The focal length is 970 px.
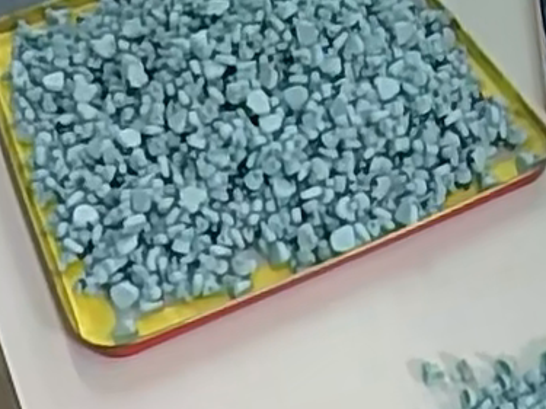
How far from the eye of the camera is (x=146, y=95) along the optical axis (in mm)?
489

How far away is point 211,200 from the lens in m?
0.453

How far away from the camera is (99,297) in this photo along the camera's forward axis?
1.451ft

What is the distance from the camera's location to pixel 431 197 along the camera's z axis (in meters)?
0.449

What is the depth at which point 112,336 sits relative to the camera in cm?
42.3

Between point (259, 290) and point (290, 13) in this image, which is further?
point (290, 13)

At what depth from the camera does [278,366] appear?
419 mm

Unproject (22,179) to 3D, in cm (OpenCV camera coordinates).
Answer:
(-12.5, -1.3, 49.6)

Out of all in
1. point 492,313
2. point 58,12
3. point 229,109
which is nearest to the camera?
point 492,313

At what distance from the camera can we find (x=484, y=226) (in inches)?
17.66

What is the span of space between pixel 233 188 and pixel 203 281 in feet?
0.152

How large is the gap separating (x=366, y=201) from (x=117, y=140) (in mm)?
129

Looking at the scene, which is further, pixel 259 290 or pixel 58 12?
pixel 58 12

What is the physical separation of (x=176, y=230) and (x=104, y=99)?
9.9 centimetres

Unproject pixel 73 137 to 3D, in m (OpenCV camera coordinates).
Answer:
(-0.100, -0.034, 0.495)

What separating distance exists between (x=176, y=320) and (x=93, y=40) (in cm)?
18.3

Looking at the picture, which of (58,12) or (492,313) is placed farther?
(58,12)

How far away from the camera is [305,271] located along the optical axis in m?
0.436

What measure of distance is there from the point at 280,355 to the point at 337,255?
0.166ft

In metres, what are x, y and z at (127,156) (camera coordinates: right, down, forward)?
(-0.070, -0.023, 0.474)

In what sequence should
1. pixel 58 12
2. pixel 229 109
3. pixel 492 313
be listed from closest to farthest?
1. pixel 492 313
2. pixel 229 109
3. pixel 58 12

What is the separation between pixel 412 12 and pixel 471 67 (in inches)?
1.98

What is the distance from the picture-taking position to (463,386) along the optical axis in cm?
39.7
